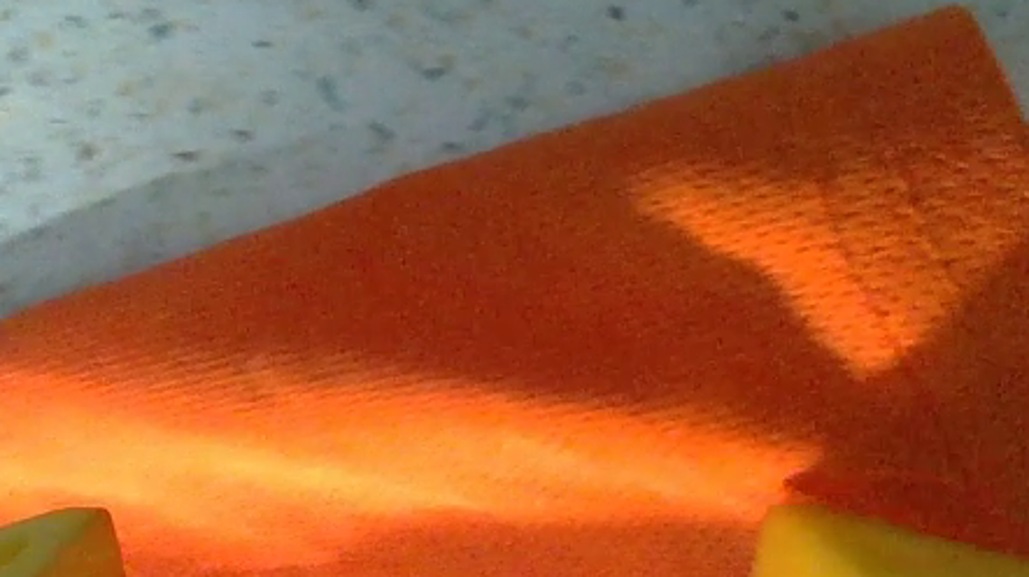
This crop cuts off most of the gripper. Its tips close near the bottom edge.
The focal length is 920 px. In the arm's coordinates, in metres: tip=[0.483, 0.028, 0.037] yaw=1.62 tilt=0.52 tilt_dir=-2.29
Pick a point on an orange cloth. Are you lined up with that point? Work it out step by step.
Orange cloth: at (436, 450)
Going straight down, the gripper lands at: (487, 494)
Gap right in the picture: about -0.006 m
Gap up in the picture: about 0.005 m
Picture right, in the arm's axes = (cos(yaw), sin(yaw)) = (cos(1.62), sin(1.62)) = (-0.049, 0.999)
Picture up, in the arm's axes = (-sin(yaw), cos(yaw)) = (-0.999, -0.049)
Move = gap right * picture right + gap up * picture up = -0.006 * (-0.049, 0.999) + 0.005 * (-0.999, -0.049) = (-0.005, -0.006) m
Target = tip + move = (0.483, 0.028) + (-0.005, -0.006) = (0.478, 0.022) m
Length of the move = sqrt((-0.005)^2 + (-0.006)^2) = 0.008 m
Lined up (within 0.02 m)? 0.008 < 0.02, so yes
